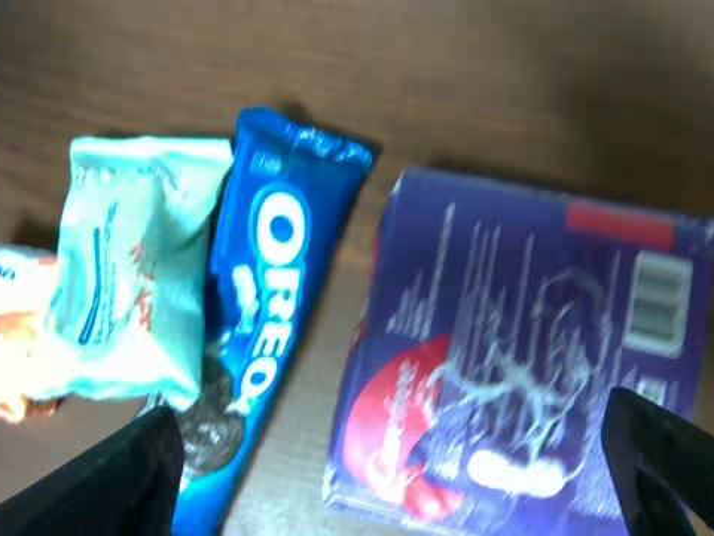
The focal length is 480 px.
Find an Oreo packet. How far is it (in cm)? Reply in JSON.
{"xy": [262, 322], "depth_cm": 20.2}
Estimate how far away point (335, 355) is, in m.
0.221
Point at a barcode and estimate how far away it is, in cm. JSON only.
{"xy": [659, 298], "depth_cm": 16.1}
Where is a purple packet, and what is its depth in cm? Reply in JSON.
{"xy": [533, 343], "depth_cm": 15.8}
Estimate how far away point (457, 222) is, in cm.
17.1
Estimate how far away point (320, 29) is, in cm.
24.9
